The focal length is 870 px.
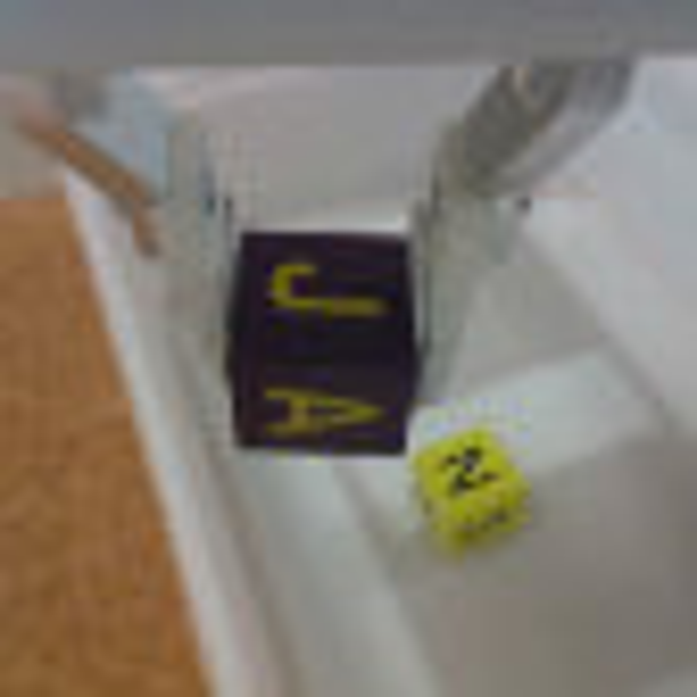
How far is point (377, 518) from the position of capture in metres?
0.37

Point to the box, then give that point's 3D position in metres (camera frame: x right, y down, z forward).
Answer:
(593, 336), at (0.117, -0.007, 0.432)

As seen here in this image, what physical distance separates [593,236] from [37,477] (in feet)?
1.01

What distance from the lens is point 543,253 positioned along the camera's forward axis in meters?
0.47

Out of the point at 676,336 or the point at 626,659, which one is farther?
the point at 676,336

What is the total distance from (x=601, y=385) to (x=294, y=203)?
19.0 cm

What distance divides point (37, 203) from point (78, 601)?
0.23 metres

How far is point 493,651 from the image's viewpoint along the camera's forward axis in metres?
0.34

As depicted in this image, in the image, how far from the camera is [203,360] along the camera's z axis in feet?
1.39

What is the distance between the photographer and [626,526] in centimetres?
36.5

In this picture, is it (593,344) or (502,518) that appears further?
(593,344)

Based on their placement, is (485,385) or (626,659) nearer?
(626,659)

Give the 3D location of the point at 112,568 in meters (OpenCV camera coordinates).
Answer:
(-0.099, 0.088, 0.354)

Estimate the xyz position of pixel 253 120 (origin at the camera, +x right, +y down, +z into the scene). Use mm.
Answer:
(-51, -113, 429)

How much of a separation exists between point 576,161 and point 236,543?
284 millimetres

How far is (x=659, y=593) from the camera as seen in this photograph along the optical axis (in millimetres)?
347

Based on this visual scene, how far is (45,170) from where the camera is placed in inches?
18.69

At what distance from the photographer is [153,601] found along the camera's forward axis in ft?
1.14
